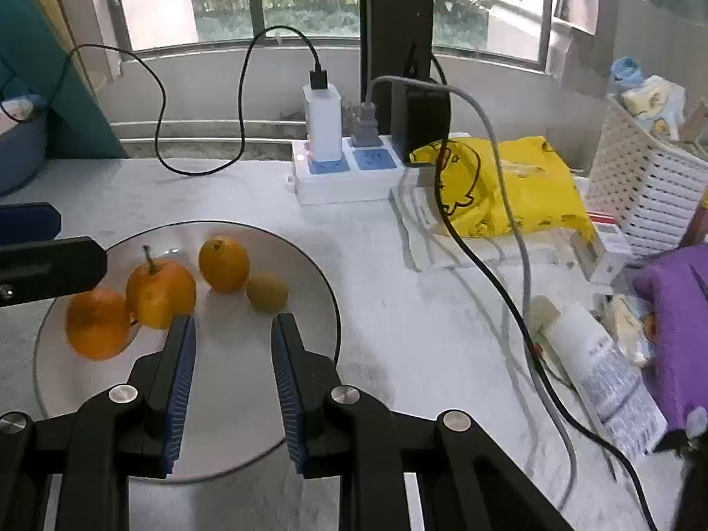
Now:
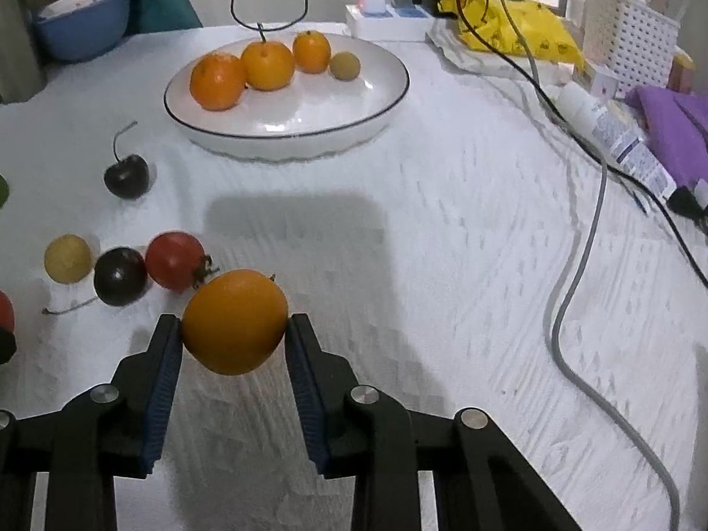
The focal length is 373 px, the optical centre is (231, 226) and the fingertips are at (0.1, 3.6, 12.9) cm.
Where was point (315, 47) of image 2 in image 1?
[228, 262]
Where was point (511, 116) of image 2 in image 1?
[483, 359]
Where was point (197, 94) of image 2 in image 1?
[73, 338]
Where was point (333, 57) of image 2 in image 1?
[251, 281]
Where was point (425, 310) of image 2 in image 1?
out of view
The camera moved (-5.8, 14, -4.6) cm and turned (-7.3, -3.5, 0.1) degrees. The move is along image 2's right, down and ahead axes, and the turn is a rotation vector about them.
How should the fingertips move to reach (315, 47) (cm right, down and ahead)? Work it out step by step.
Same point in image 1: (228, 262)
Lens distortion: too large to triangulate
Depth ≈ 27.1 cm
Right of the camera ≈ 6.8 cm
Down from the camera ≈ -14.4 cm
Offset = (right, down, depth) - fingertips = (6.8, -14.4, 27.1) - (0.1, 3.6, 12.9) = (6.7, -18.0, 14.2) cm
Is that point where the fingertips would close? no
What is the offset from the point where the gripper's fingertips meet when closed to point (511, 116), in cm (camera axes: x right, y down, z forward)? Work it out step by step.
Same point in image 1: (483, 359)
Lens distortion: too large to triangulate
Depth ≈ 21.8 cm
Right of the camera ≈ 21.6 cm
Down from the camera ≈ -8.5 cm
Offset = (right, down, depth) - fingertips = (21.6, -8.5, 21.8) - (0.1, 3.6, 12.9) = (21.5, -12.1, 8.9) cm
Is that point where the fingertips would close? no
